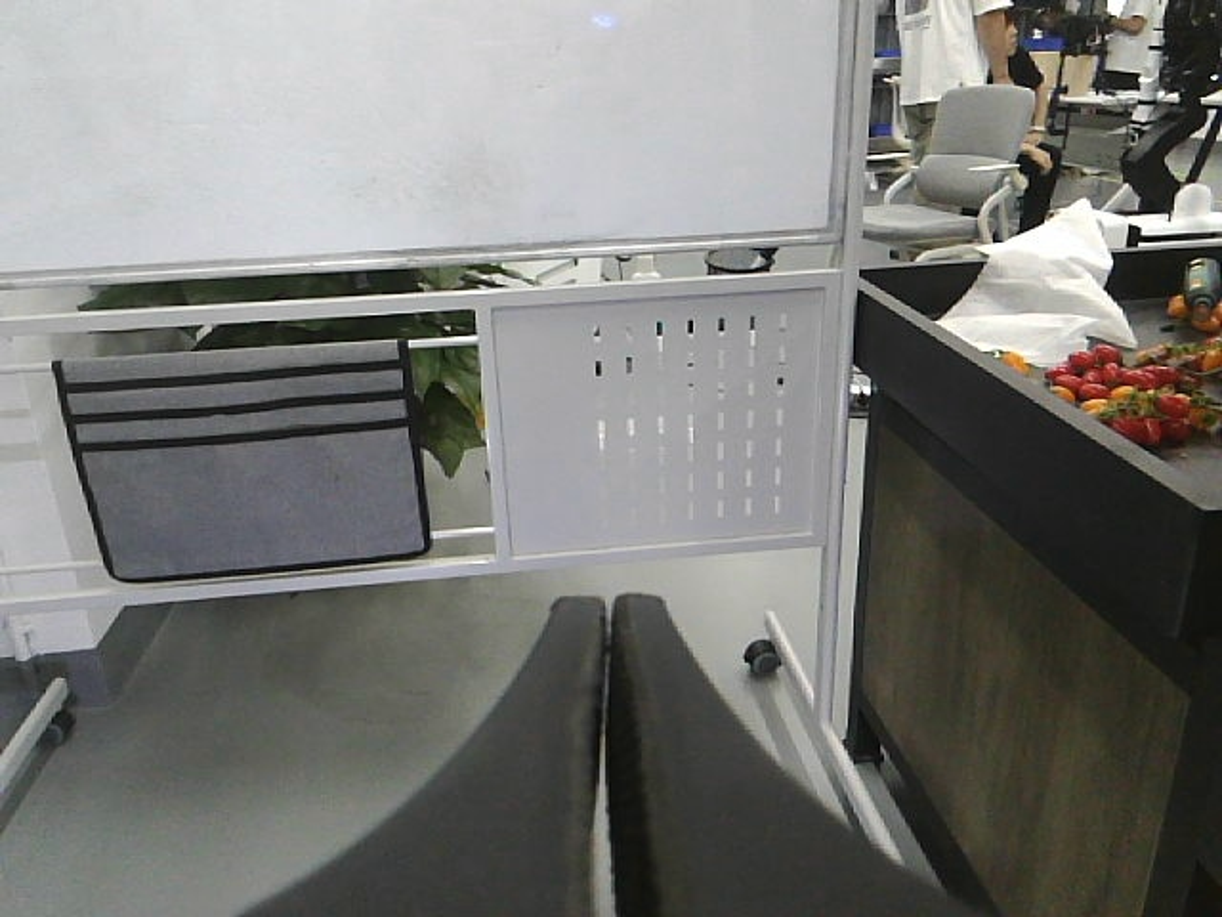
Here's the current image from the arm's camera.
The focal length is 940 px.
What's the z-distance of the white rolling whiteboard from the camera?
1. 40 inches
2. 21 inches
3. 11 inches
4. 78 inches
1. 40 inches

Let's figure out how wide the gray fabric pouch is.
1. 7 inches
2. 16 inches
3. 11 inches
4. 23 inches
2. 16 inches

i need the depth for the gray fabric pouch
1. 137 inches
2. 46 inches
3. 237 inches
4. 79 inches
2. 46 inches

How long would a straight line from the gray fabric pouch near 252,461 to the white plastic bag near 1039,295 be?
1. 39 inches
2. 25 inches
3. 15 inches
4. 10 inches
1. 39 inches

